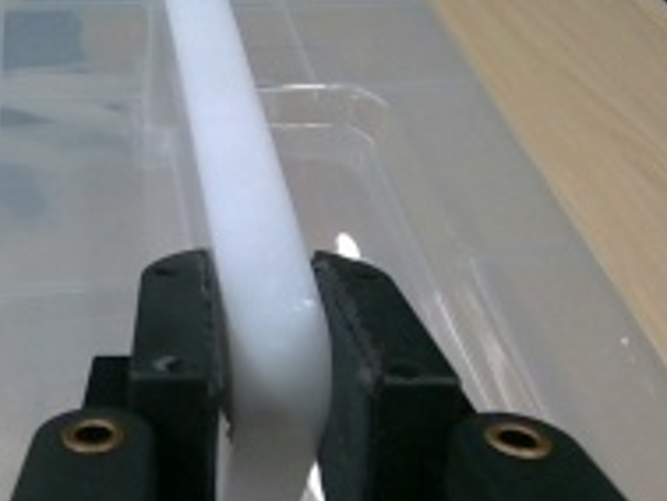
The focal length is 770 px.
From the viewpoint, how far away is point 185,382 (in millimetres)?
74

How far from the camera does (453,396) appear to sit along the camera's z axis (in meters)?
0.08

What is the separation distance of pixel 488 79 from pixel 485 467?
1.632 feet

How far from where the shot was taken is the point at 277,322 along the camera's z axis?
9.4cm

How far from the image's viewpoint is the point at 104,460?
0.212 ft

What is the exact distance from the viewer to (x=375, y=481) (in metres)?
0.08

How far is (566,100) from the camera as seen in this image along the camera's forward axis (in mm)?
533

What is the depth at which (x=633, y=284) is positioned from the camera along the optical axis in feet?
1.41

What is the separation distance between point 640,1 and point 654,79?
10.2cm

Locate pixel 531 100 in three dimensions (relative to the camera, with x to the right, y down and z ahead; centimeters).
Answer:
(12.4, -9.7, 52.9)

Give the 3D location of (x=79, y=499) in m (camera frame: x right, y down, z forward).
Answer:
(-0.021, 0.020, 0.059)

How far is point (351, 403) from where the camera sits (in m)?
0.08

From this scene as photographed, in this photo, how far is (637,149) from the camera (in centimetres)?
50.6

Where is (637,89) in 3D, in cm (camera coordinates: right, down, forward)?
(19.3, -10.5, 54.8)

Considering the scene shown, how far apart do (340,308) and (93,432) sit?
0.04 m

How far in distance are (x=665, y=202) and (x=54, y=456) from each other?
463 millimetres
